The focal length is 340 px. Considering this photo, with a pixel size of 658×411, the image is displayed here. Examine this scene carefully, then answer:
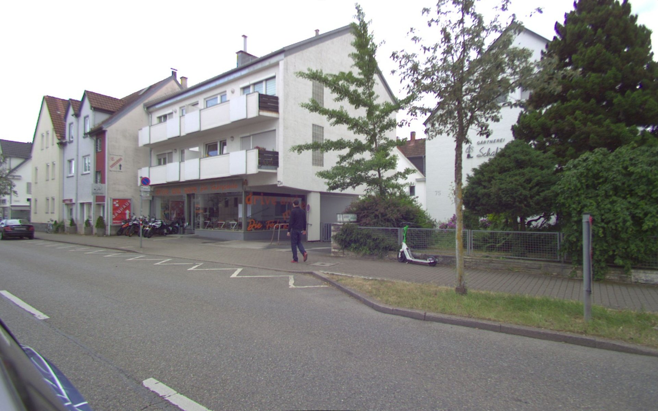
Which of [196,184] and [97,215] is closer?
[196,184]

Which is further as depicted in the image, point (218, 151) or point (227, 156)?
point (218, 151)

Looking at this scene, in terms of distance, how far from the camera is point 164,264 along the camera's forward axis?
1100 cm

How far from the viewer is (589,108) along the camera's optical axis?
921cm

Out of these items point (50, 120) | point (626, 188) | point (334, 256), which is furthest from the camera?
point (50, 120)

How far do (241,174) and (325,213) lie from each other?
8640 millimetres

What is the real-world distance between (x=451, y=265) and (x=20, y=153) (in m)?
56.4

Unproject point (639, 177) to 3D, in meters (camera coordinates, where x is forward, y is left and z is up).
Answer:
(7.13, -6.58, 0.55)

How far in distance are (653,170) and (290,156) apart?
1321 cm

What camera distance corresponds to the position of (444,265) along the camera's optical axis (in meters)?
9.17

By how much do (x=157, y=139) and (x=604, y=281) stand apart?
2355cm

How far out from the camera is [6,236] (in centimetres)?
2274

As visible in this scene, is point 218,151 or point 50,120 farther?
point 50,120

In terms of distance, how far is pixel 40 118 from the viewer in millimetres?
32815

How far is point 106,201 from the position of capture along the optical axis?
23.5m

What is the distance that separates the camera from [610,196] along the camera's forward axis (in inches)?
287

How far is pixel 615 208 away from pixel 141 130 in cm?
2591

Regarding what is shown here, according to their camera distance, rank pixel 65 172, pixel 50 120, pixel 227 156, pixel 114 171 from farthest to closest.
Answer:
pixel 50 120 → pixel 65 172 → pixel 114 171 → pixel 227 156

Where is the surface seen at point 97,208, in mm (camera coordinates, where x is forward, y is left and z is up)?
(25161, 16690, -274)

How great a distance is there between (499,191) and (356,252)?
460 cm

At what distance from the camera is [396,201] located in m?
12.0

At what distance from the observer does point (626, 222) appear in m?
6.80

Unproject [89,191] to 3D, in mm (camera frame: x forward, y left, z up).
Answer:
(25624, 17588, 908)
